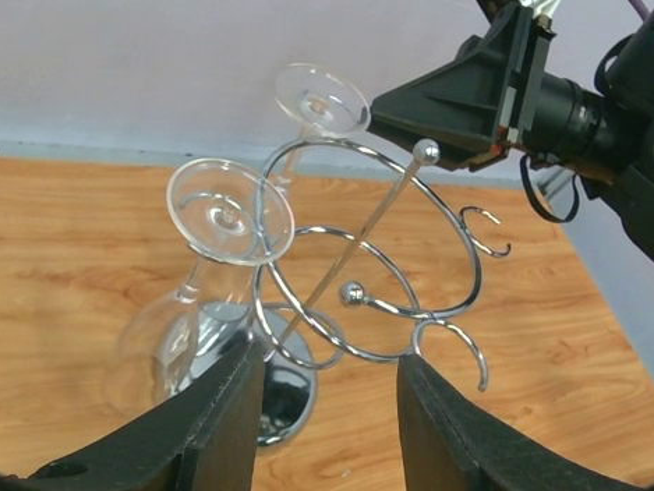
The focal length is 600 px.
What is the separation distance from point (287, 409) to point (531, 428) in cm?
30.4

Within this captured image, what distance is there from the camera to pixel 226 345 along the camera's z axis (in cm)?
51.7

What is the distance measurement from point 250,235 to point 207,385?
0.666 feet

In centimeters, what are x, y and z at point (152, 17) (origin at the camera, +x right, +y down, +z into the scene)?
(-15.3, -19.9, 53.9)

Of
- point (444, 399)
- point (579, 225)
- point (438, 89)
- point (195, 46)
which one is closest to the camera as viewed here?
point (444, 399)

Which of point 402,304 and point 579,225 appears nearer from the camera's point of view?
point 402,304

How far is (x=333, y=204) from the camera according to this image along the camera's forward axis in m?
0.73

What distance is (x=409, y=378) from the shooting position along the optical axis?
122mm

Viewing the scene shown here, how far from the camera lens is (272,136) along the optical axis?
0.71 m

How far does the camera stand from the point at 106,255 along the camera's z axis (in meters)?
0.55

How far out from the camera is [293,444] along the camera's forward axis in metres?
0.52

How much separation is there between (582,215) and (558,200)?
4.8cm

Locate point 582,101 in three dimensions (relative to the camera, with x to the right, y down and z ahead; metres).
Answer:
(0.173, -0.097, 0.413)

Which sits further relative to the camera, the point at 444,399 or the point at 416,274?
the point at 416,274

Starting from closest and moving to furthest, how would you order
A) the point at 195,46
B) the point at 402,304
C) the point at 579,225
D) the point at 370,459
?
the point at 370,459, the point at 195,46, the point at 402,304, the point at 579,225

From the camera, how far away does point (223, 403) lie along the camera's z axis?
0.330 ft

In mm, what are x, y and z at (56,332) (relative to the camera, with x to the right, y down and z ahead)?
(-219, 71, 483)

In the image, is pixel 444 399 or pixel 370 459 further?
pixel 370 459

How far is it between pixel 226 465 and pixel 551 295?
79.5 centimetres

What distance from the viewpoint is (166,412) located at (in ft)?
0.32

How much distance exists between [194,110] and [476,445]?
23.84 inches

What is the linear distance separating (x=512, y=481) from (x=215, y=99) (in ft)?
2.02

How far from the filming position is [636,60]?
390 mm
